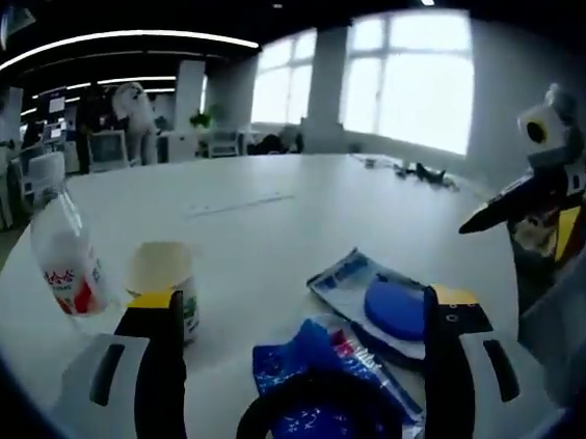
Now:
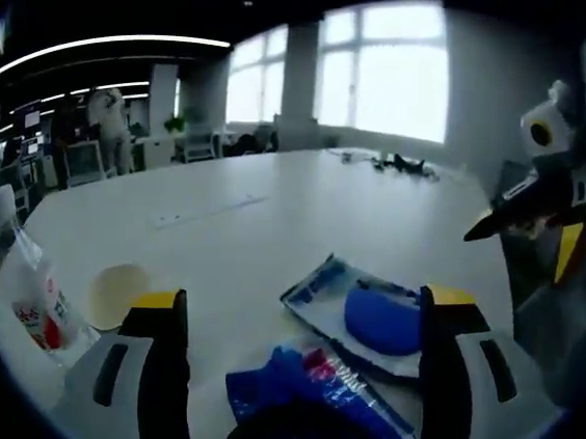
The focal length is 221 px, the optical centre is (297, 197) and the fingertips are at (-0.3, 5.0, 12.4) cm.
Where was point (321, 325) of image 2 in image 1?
[344, 309]
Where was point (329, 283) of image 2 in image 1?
[353, 274]
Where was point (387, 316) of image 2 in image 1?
[403, 306]
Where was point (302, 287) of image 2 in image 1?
[328, 276]
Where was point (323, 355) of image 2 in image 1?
[344, 336]
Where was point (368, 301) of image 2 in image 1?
[386, 292]
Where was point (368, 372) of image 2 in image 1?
[383, 354]
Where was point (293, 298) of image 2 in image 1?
[319, 284]
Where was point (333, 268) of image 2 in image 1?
[356, 261]
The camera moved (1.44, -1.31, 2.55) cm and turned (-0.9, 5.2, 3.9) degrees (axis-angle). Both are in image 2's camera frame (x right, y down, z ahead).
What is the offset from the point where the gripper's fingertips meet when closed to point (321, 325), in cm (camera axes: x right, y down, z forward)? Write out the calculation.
Same point in image 1: (344, 309)
Lens distortion: too large to triangulate
Depth ≈ 19.1 cm
Right of the camera ≈ 2.3 cm
Down from the camera ≈ 12.6 cm
From the fingertips = (right, down, depth) - fingertips = (2.3, 12.6, 19.1) - (-0.3, 5.0, 12.4) = (2.6, 7.6, 6.7) cm
Between the fingers? no
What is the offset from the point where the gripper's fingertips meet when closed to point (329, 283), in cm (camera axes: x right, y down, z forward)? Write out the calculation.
Same point in image 1: (353, 274)
Lens distortion: too large to triangulate
Depth ≈ 24.9 cm
Right of the camera ≈ 3.8 cm
Down from the camera ≈ 10.4 cm
From the fingertips = (right, down, depth) - fingertips = (3.8, 10.4, 24.9) - (-0.3, 5.0, 12.4) = (4.1, 5.4, 12.5) cm
Between the fingers? no
